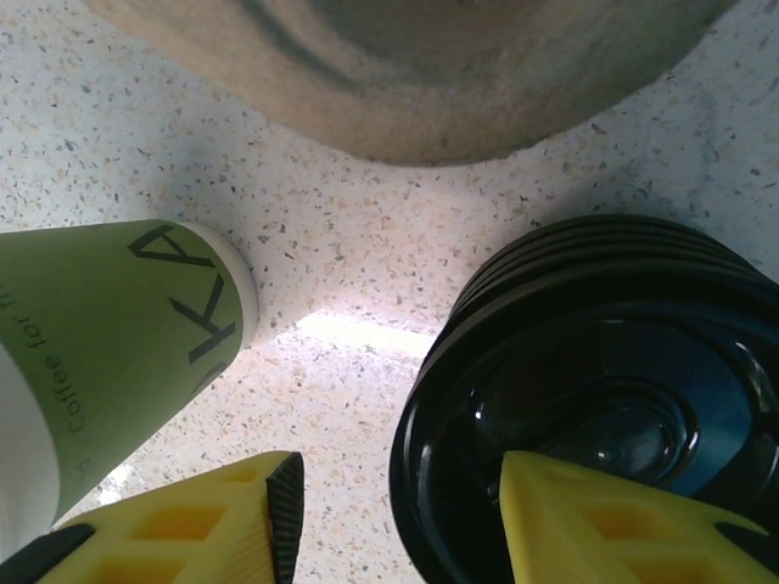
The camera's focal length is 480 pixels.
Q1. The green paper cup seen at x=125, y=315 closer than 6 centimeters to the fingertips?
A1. no

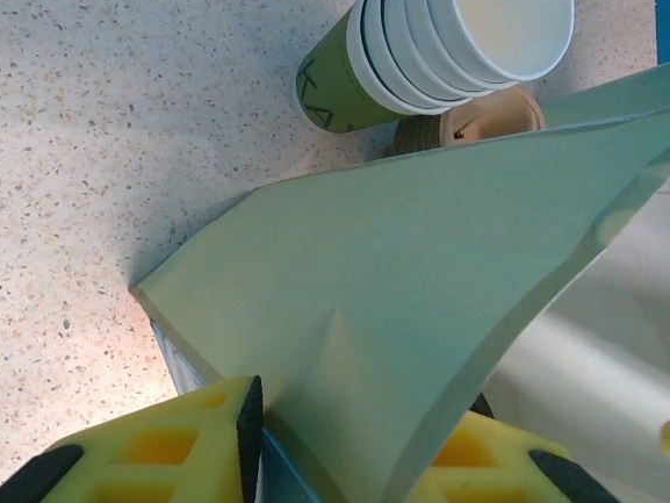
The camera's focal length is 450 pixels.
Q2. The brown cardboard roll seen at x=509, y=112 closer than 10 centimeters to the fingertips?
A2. no

